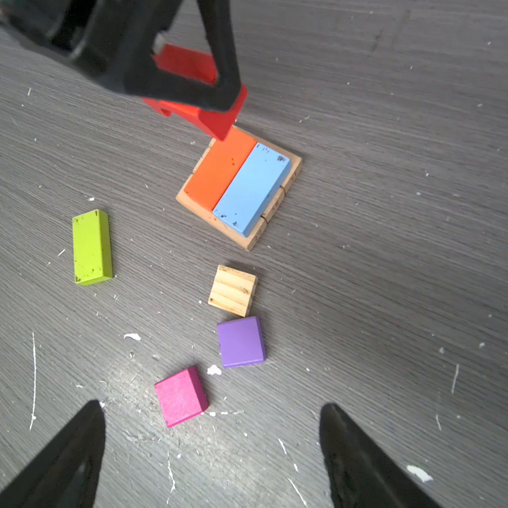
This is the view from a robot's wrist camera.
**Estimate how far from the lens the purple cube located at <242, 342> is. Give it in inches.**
8.0 inches

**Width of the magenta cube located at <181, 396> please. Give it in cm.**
3.3 centimeters

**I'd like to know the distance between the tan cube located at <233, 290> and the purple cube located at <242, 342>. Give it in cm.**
3.5 centimeters

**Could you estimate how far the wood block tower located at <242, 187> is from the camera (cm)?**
21.2 centimeters

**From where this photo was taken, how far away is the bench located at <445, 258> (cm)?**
19.0 centimeters

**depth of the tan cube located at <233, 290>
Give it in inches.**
8.4 inches

